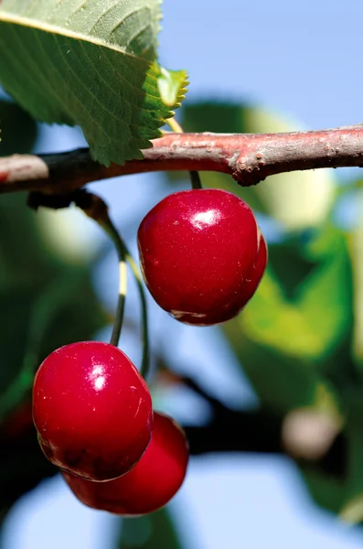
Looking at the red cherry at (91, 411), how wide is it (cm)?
About 2.1 cm
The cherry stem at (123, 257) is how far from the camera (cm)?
About 21.3 cm
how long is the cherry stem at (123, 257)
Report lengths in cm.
About 3.2 cm
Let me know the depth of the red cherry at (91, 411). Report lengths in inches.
About 7.5 in
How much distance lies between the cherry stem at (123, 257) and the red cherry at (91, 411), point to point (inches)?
About 1.3 in
